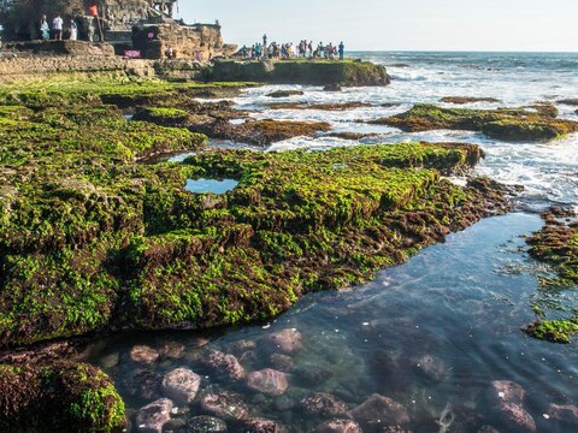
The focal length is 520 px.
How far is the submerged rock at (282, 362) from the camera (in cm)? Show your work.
Endpoints: (268, 358), (293, 365)
Real size: about 25.2 cm
Size in pixels = sqrt((293 - 268)^2 + (365 - 358)^2) = 26 px
Depth = focal length * real size / size in pixels = 520 * 25.2 / 26 = 504.0 cm
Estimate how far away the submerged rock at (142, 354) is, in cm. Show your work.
Endpoints: (128, 355), (159, 355)
Real size: about 29.7 cm
Size in pixels = 159 - 128 = 31 px
Depth = focal length * real size / size in pixels = 520 * 29.7 / 31 = 498.2 cm
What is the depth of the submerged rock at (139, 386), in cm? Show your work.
Endpoints: (121, 384), (160, 384)
Real size: about 35.7 cm
Size in pixels = 160 - 121 = 39 px
Depth = focal length * real size / size in pixels = 520 * 35.7 / 39 = 476.0 cm
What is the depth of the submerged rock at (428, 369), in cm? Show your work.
Endpoints: (412, 359), (445, 375)
Real size: about 35.3 cm
Size in pixels = sqrt((445 - 412)^2 + (375 - 359)^2) = 37 px
Depth = focal length * real size / size in pixels = 520 * 35.3 / 37 = 496.1 cm
